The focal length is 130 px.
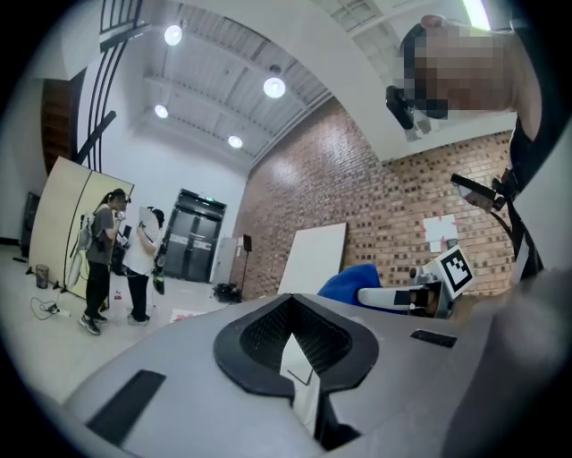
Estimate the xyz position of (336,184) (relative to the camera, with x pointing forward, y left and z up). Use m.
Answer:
(1.897, -0.675, 0.653)

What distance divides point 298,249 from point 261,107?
4.972 m

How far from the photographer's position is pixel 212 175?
5008 millimetres

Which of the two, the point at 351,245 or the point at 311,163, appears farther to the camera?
the point at 311,163

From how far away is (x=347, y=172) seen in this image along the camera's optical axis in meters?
1.801

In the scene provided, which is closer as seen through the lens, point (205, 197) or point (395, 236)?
point (395, 236)

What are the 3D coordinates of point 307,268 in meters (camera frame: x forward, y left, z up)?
(1.668, -0.205, -0.507)

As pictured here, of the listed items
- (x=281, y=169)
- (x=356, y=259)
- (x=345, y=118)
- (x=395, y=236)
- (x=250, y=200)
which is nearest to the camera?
(x=395, y=236)

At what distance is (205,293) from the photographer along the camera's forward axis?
3301 millimetres

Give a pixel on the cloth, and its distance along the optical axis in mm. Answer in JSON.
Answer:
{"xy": [350, 280], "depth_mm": 194}

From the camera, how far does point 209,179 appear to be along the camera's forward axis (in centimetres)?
493.8

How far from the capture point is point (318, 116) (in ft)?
9.594

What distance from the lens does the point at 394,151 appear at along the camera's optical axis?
1.205m

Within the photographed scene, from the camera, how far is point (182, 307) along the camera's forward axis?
208.2 cm

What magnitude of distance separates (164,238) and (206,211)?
1.842 metres

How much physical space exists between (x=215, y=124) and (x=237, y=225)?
171.14 inches

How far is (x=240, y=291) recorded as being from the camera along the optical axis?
3.030 meters

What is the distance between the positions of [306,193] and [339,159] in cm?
80.7
